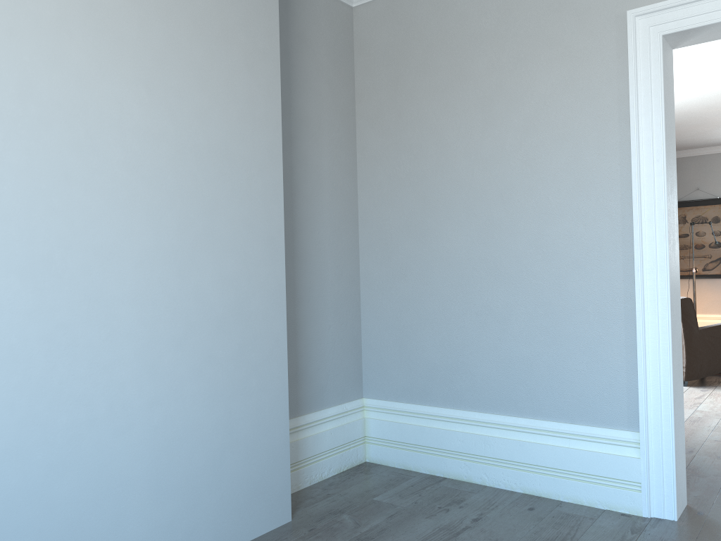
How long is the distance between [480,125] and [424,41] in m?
0.60

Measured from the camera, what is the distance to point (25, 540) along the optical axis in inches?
73.1

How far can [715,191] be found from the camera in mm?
8882

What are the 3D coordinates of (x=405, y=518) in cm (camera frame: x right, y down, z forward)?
(20, 111, 275)

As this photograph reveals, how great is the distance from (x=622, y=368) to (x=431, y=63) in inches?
71.9

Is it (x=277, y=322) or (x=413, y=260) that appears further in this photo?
(x=413, y=260)

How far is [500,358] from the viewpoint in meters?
3.14

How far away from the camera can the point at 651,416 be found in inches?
106

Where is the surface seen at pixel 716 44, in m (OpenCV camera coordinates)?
(2.69, -1.67, 4.72)

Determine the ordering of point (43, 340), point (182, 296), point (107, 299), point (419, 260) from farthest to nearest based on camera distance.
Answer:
1. point (419, 260)
2. point (182, 296)
3. point (107, 299)
4. point (43, 340)

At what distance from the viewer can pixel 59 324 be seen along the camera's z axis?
196 cm

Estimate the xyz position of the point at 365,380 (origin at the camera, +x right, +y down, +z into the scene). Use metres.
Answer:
(0.03, 0.67, 3.65)

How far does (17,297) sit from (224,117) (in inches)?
41.8

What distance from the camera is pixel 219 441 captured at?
245 centimetres

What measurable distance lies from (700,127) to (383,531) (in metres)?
6.99

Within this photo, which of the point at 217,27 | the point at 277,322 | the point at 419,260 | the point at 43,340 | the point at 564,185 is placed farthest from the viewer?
the point at 419,260

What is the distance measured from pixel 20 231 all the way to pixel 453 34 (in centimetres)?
235

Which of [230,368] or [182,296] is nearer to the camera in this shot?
[182,296]

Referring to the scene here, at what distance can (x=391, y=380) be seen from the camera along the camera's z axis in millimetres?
3541

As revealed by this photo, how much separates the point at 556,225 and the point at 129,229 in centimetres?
190

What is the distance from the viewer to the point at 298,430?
317 centimetres

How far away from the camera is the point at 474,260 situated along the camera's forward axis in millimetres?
3222

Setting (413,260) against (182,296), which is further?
(413,260)
